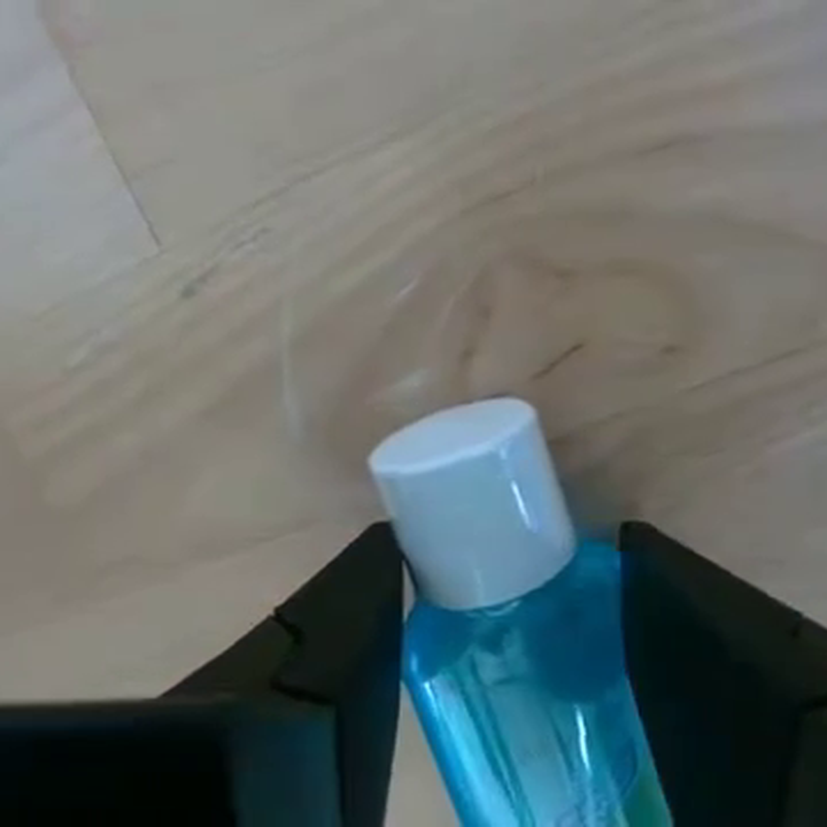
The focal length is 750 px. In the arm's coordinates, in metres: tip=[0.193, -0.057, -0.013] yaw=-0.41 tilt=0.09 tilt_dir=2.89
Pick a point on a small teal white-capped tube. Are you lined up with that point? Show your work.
Small teal white-capped tube: pixel (483, 577)
Spot straight below the gripper: (511, 550)
Error right in the picture ≈ -0.003 m
Error up in the picture ≈ 0.004 m
Picture right, in the arm's axes = (cos(yaw), sin(yaw)) = (cos(-0.41), sin(-0.41)) = (0.917, -0.399)
Picture up, in the arm's axes = (-sin(yaw), cos(yaw)) = (0.399, 0.917)
Move = error right × picture right + error up × picture up = -0.003 × (0.917, -0.399) + 0.004 × (0.399, 0.917) = (-0.001, 0.005) m
Target = tip + move = (0.193, -0.057) + (-0.001, 0.005) = (0.192, -0.052) m
Distance to move = √((-0.001)² + 0.005²) = 0.005 m
Lined up (within 0.02 m)? 0.005 < 0.02, so yes
